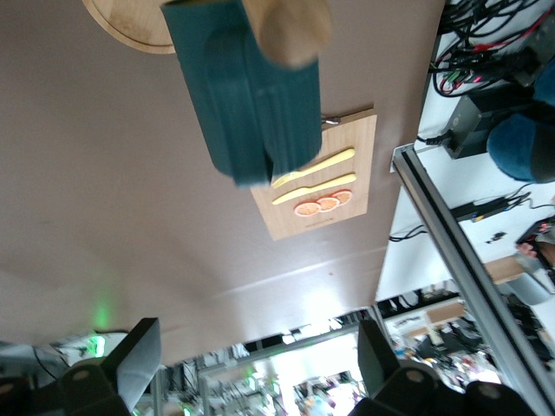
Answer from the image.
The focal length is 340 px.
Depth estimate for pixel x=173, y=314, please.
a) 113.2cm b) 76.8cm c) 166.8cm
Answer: a)
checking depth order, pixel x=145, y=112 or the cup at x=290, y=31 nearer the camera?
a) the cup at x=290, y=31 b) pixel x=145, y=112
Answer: a)
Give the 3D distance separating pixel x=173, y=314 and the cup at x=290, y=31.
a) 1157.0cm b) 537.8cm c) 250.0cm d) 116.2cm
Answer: d)
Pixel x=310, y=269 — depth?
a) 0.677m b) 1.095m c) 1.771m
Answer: b)
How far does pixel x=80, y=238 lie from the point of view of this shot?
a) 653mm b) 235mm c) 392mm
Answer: a)
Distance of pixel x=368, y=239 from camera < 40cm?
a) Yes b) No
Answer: b)
